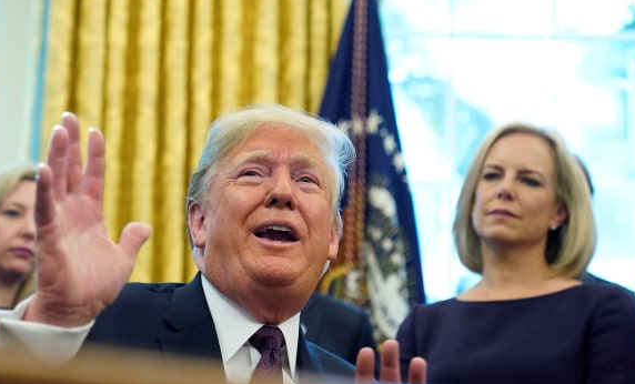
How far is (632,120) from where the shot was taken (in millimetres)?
6034

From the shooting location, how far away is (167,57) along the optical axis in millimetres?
5615

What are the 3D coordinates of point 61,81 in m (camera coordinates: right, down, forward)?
(-1.10, -0.47, 5.44)

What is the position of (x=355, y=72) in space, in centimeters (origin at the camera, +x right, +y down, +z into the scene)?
(17, -52, 559)

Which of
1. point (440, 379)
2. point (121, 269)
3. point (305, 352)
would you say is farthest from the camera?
point (440, 379)

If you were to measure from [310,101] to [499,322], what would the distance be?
8.20 feet

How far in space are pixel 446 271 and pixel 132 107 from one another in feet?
5.26

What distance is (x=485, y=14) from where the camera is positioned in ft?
20.4

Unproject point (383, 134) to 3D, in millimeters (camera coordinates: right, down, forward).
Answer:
(291, -252, 5624)

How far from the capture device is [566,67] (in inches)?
242

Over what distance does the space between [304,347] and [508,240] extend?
3.69 feet

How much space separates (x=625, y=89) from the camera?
610cm

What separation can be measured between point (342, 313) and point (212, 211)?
4.42ft

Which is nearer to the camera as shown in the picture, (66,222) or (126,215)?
(66,222)

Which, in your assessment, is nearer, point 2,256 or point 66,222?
point 66,222

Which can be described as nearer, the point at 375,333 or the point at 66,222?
the point at 66,222

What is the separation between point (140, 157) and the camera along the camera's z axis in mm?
5467

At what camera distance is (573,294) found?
3.29 m

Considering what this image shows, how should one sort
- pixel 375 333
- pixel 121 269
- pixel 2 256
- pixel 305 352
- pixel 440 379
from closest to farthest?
pixel 121 269, pixel 305 352, pixel 440 379, pixel 2 256, pixel 375 333

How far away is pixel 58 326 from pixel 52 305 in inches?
1.3

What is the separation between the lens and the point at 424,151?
5999mm

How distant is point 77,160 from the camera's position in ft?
6.72

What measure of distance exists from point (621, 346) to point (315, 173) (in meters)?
0.92
